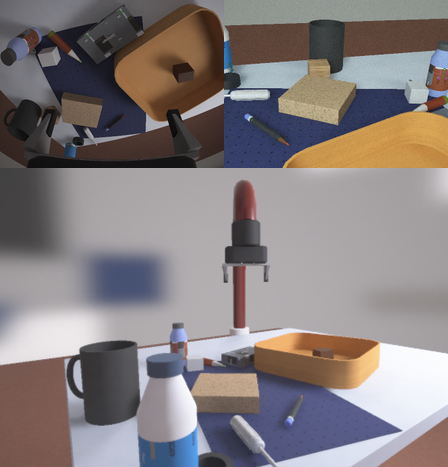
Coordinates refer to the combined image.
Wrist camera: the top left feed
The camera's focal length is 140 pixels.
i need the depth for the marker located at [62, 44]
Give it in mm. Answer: 285
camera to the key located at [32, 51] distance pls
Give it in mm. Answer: 306
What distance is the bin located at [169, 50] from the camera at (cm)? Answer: 30.9
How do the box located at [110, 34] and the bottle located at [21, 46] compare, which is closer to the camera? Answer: bottle
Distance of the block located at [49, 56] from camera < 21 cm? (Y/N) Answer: N
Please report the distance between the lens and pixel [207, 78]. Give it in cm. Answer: 35.9
